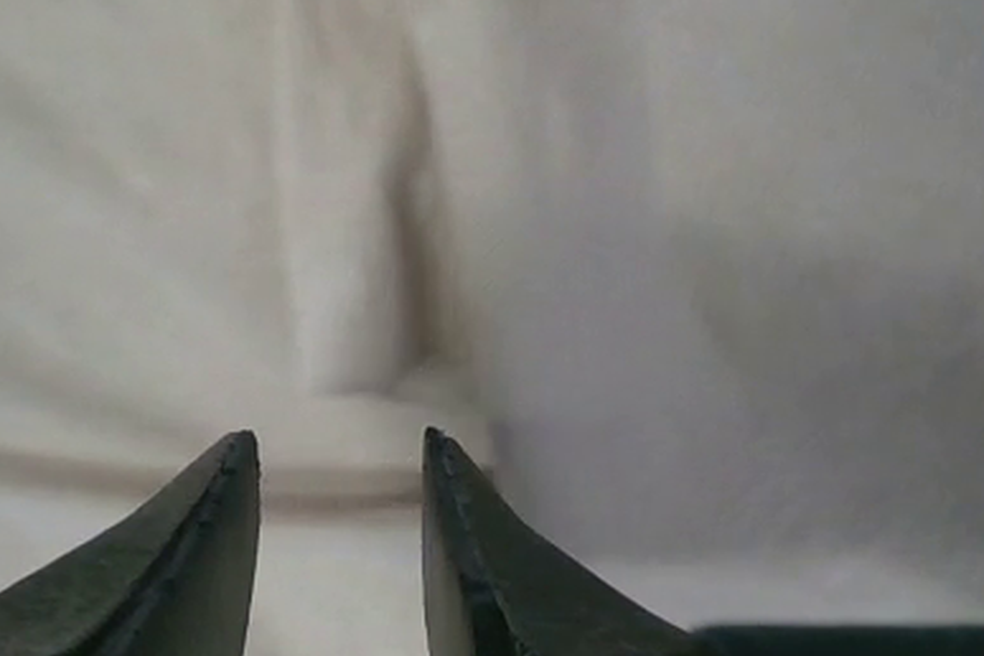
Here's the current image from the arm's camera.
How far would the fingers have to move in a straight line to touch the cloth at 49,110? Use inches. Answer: The fingertips are 3.4 in from the cloth at 49,110.
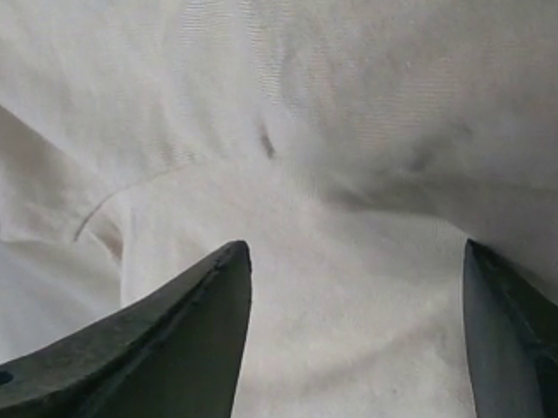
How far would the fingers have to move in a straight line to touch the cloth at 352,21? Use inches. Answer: The fingertips are 2.0 in from the cloth at 352,21.
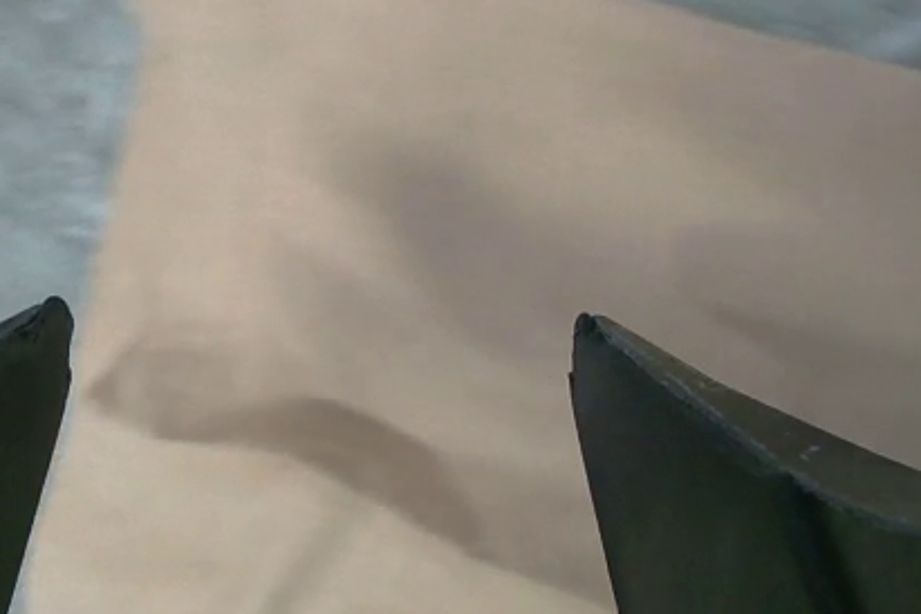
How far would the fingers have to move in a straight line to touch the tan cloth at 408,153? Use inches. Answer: The fingertips are 2.5 in from the tan cloth at 408,153.
